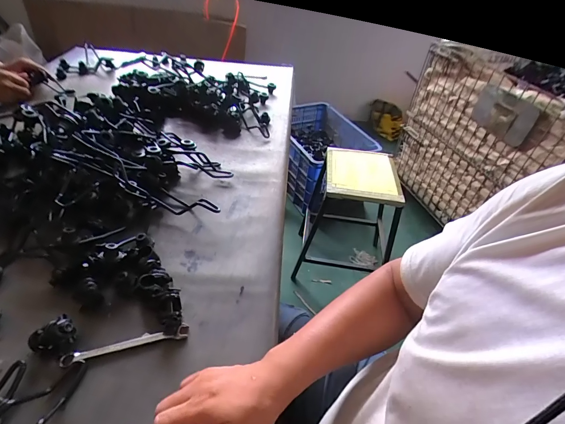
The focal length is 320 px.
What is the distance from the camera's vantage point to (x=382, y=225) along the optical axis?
1.530 meters

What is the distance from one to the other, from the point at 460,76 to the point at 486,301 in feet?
4.710

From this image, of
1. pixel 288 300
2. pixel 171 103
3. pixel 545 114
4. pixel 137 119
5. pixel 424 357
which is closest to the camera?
pixel 424 357

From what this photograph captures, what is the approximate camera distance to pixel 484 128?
1282mm

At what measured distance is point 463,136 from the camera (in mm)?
1395

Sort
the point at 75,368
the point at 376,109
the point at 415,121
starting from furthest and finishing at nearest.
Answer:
the point at 376,109, the point at 415,121, the point at 75,368

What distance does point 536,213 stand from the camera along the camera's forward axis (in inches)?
9.80

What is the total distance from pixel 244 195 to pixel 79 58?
0.900 metres

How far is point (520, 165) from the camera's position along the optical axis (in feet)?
3.827

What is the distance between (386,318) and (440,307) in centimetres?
11.5

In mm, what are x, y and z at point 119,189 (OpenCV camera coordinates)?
(-327, -44, 644)

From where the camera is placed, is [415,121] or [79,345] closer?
[79,345]

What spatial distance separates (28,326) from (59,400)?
0.429ft

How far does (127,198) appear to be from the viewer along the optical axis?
0.649 m

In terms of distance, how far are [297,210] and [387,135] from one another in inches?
47.23

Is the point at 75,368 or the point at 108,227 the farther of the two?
the point at 108,227

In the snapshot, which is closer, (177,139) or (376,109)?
(177,139)

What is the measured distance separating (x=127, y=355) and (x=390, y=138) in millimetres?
2453

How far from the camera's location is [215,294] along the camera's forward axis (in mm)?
535

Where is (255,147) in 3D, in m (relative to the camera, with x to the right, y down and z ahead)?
(-0.074, -0.177, 0.879)

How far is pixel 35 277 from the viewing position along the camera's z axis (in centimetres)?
52.7

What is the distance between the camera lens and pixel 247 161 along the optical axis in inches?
32.70

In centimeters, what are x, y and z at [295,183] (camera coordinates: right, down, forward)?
(7.1, -15.6, 174.5)
